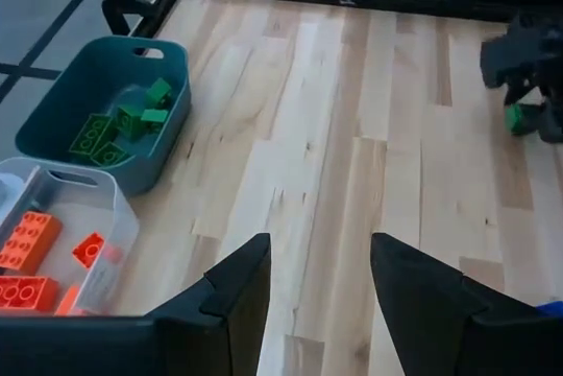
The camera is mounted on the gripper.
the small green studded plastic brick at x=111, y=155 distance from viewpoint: 0.439 metres
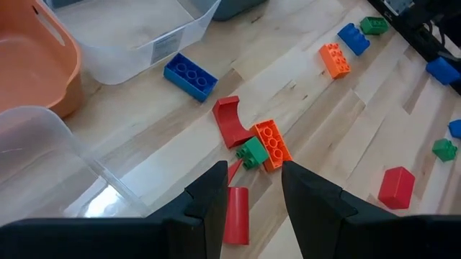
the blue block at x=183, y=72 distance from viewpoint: 0.310 metres
